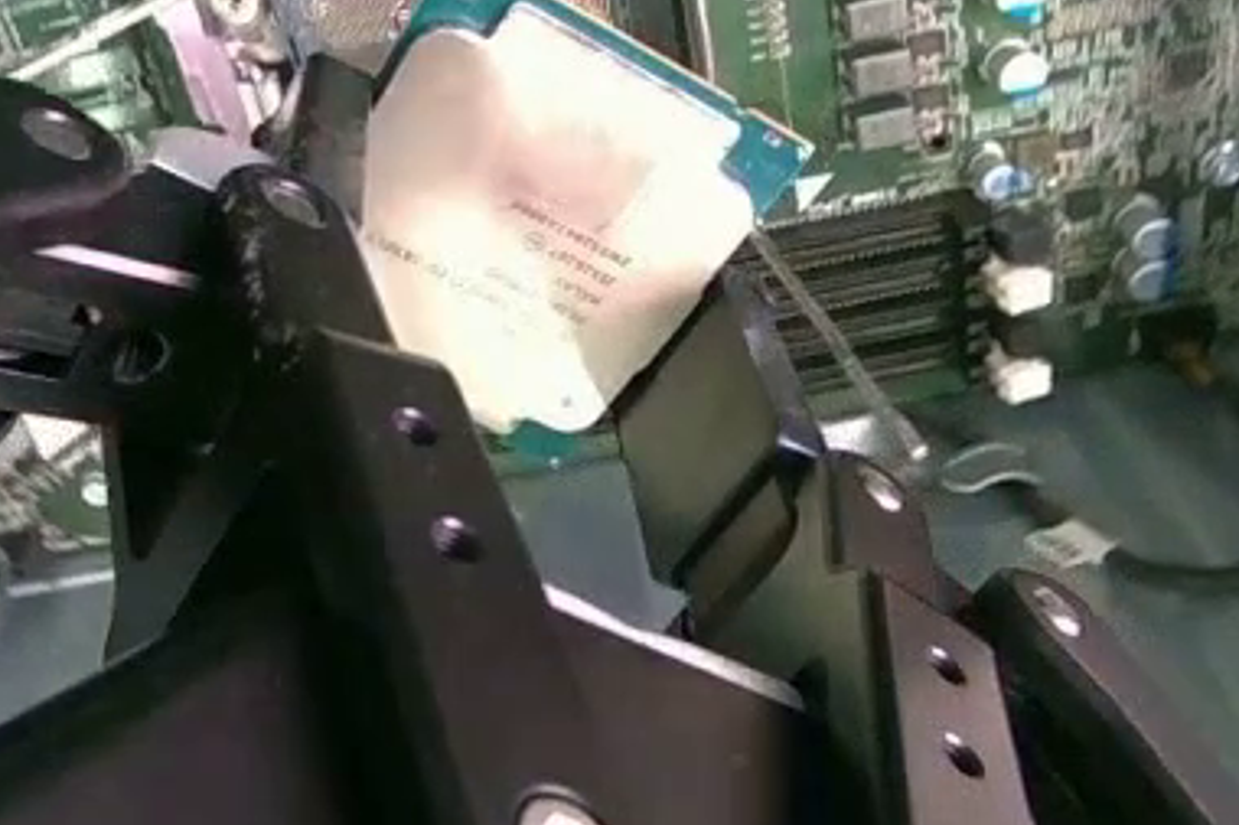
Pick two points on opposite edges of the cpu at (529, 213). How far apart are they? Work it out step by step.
Actual span ≈ 4.3 cm
Opposite edges: (371, 119), (690, 309)
Span in pixels = √((690 − 371)² + (309 − 119)²) = 371 px
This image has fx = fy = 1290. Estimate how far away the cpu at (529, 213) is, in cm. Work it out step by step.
Depth = focal length × actual span / span in pixels = 1290 × 4.3 / 371 = 15.0 cm
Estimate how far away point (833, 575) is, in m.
0.104
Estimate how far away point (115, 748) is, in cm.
6.2
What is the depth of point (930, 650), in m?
0.094
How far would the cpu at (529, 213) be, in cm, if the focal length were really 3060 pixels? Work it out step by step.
Depth = focal length × actual span / span in pixels = 3060 × 4.3 / 371 = 35.5 cm
